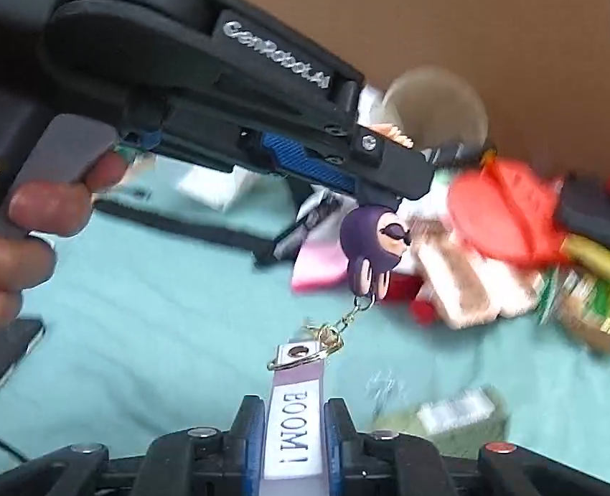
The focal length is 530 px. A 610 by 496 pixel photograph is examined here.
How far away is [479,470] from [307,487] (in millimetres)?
32

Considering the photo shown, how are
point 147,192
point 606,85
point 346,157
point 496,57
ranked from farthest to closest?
point 147,192, point 496,57, point 606,85, point 346,157

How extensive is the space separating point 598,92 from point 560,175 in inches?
3.29

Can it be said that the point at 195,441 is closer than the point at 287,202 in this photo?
Yes

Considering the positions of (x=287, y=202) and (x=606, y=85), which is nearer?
(x=606, y=85)

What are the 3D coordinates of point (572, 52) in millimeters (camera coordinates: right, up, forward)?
(213, 160, 370)

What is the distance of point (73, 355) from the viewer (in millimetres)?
325

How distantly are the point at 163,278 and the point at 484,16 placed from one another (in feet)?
1.103

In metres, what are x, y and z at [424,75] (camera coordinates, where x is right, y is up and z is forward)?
(0.097, 0.141, 0.414)

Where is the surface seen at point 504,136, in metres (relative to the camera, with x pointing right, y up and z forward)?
(0.174, 0.099, 0.440)

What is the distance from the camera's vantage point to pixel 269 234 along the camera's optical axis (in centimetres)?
44.5

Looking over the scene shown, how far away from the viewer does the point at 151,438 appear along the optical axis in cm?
25.5

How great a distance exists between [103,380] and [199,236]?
0.183 m

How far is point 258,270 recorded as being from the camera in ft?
1.302

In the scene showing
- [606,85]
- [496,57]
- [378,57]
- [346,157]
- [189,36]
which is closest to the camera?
[189,36]

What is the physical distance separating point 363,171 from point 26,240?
0.369 feet

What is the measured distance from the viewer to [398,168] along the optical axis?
0.615ft

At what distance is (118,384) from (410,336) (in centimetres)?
17.6

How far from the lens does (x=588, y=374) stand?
25.9 centimetres

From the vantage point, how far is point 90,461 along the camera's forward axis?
0.080 meters

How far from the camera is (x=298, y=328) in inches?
12.99

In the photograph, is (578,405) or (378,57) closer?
(578,405)

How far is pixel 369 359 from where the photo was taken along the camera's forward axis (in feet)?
0.972
